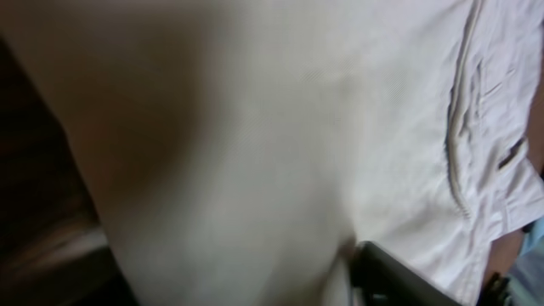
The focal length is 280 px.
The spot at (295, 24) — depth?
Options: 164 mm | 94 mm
94 mm
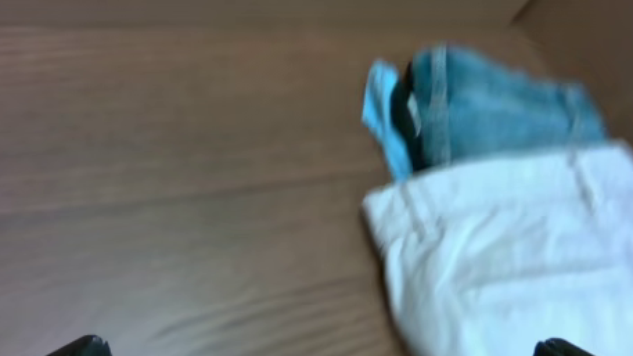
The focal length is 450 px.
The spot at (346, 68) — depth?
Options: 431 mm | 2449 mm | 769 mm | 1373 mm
431 mm
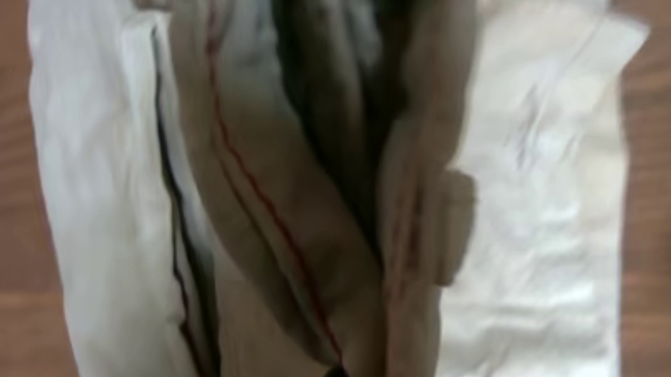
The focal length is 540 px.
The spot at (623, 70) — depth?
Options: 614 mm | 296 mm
296 mm
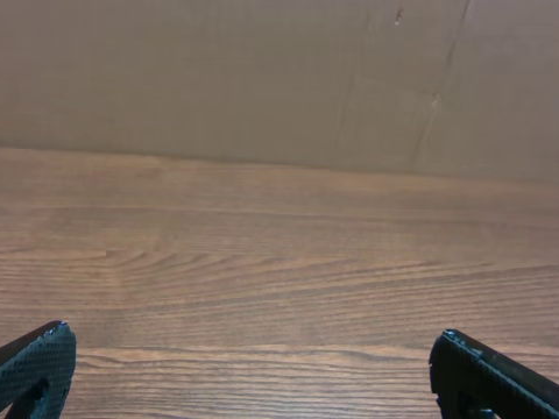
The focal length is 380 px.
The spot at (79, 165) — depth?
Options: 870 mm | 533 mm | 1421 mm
533 mm
